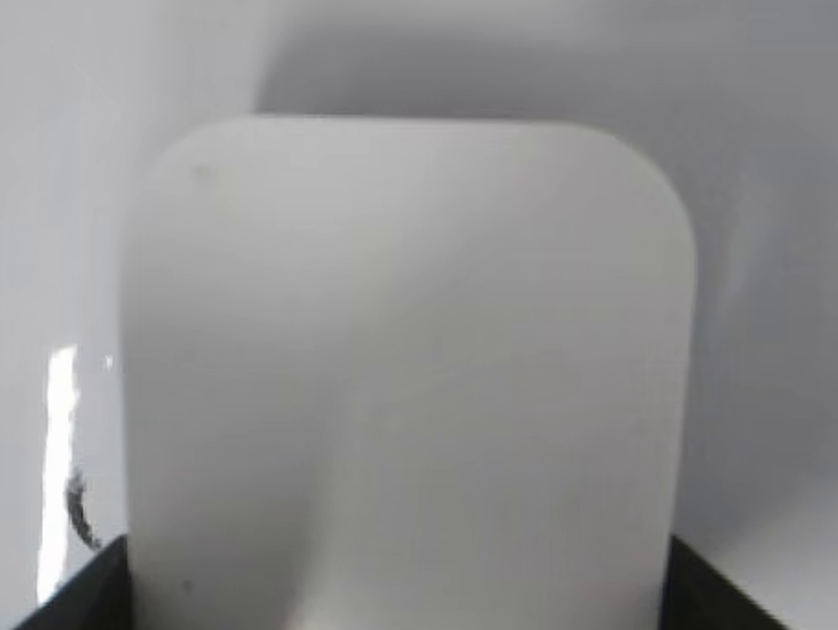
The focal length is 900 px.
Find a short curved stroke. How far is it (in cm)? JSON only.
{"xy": [80, 514], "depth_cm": 17.3}
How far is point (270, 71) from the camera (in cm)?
14.0
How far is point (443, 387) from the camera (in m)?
0.096
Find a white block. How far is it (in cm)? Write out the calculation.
Location: (405, 488)
Edges: (130, 496), (674, 496)
Span in the image = 674 - 130 = 544 px
Actual span: about 6.0 cm
Distance = focal length * actual span / span in the image = 900 * 6.0 / 544 = 9.9 cm
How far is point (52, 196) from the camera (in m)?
0.154
